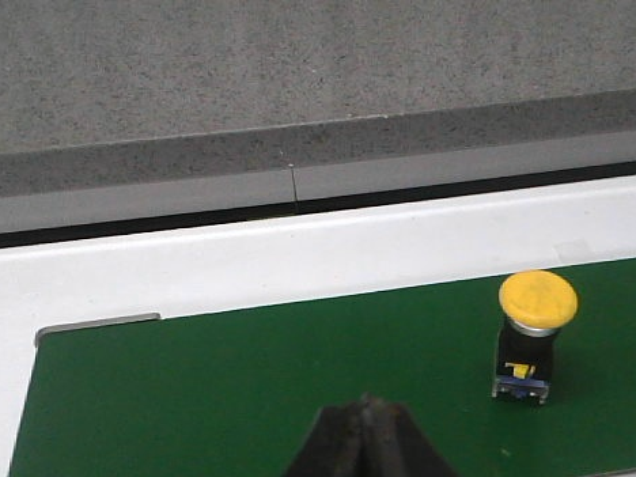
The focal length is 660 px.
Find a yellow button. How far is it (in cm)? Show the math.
Pixel: (538, 298)
Endpoints: (500, 299), (576, 299)
Apparent size = 576 - 500 = 76 px
Real size ~ 3.6 cm
Distance = focal length * real size / apparent size = 660 * 3.6 / 76 = 31.3 cm
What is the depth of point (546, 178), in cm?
61.9
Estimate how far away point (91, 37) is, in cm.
63.5
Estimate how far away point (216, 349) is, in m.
0.41
